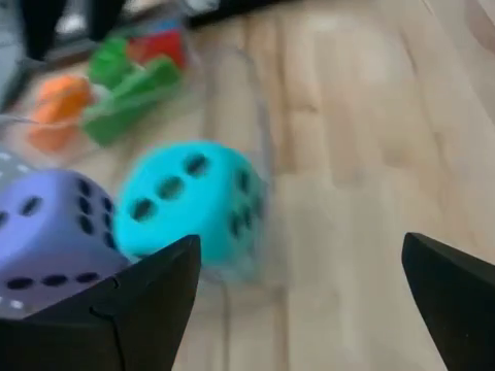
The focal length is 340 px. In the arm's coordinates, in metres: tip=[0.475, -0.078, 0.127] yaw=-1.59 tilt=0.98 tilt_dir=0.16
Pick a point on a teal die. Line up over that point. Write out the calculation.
Teal die: pixel (193, 206)
Going straight down, the gripper lands at: (342, 332)
Error right in the picture ≈ -0.073 m
Error up in the picture ≈ 0.058 m
Picture right, in the arm's axes = (cos(yaw), sin(yaw)) = (cos(-1.59), sin(-1.59)) = (-0.019, -1.000)
Picture up, in the arm's axes = (-sin(yaw), cos(yaw)) = (1.000, -0.019)
Move = error right × picture right + error up × picture up = -0.073 × (-0.019, -1.000) + 0.058 × (1.000, -0.019) = (0.059, 0.072) m
New position = tip + move = (0.475, -0.078) + (0.059, 0.072) = (0.534, -0.006) m
Length of the move = √(0.059² + 0.072²) = 0.093 m
Lined up to begin with (within 0.02 m)? 0.093 ≥ 0.02, so no
